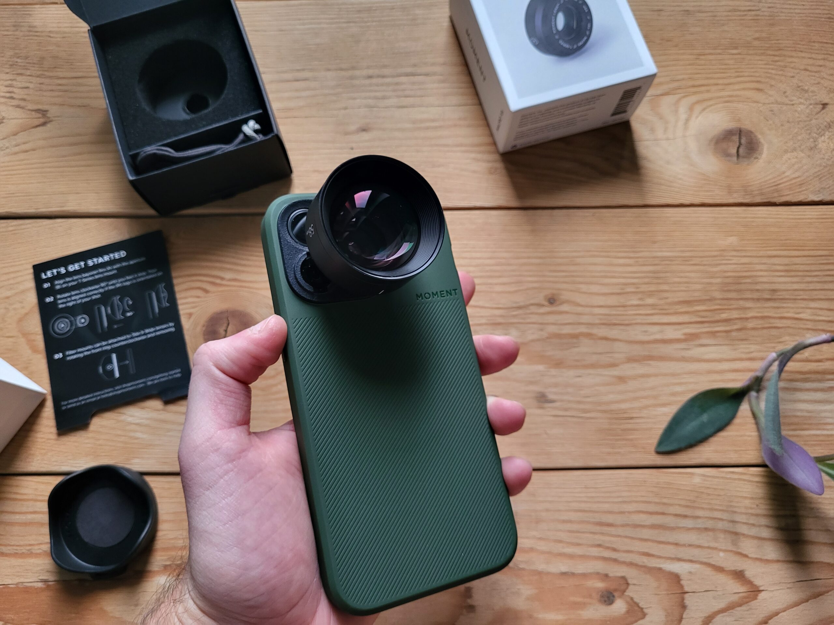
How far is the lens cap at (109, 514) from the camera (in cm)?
31.4
